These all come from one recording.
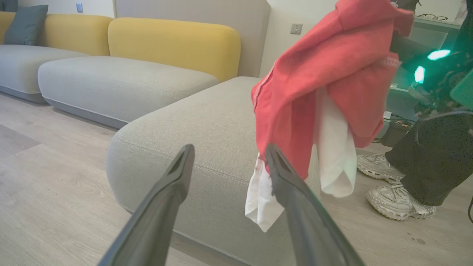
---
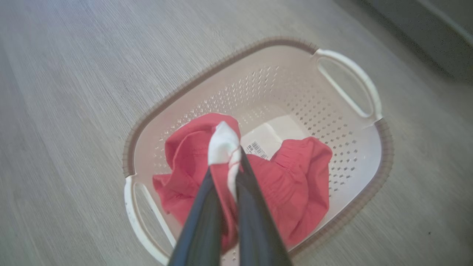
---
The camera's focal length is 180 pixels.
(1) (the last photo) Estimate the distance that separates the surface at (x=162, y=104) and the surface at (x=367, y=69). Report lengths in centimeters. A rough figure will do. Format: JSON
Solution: {"result_cm": 45}
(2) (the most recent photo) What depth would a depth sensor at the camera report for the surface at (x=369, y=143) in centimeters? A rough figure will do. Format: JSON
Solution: {"result_cm": 23}
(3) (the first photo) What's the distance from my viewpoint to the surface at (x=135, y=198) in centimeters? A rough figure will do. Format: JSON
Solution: {"result_cm": 50}
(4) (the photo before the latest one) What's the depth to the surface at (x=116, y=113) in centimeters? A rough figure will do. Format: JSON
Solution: {"result_cm": 105}
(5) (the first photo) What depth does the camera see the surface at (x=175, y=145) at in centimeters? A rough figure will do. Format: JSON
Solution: {"result_cm": 46}
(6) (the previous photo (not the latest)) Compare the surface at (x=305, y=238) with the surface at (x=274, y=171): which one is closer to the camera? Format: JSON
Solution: {"result": "surface at (x=305, y=238)"}
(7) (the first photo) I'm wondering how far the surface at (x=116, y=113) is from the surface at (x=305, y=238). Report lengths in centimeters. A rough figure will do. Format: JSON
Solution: {"result_cm": 123}
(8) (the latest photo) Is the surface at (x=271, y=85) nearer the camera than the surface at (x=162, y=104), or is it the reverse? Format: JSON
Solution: {"result": "surface at (x=162, y=104)"}
